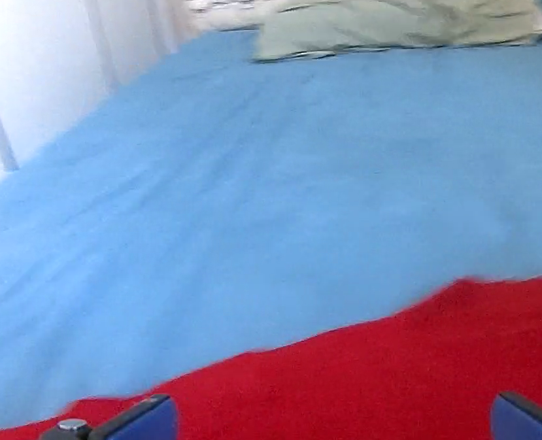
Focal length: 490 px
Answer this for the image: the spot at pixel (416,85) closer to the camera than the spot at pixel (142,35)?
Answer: yes
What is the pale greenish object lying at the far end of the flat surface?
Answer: It appears to be a pillow.
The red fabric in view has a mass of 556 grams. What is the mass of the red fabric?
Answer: 556 grams.
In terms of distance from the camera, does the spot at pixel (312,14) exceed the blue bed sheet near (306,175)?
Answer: yes
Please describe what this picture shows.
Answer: The picture shows a bed covered with a blue sheet, with a red fabric item in the foreground, pillows at the far end, and parts of a gripper at the bottom edge.
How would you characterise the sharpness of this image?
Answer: Soft and somewhat blurry.
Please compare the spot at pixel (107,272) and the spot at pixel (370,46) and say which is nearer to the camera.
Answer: Pretty sure it's the spot at pixel (107,272).
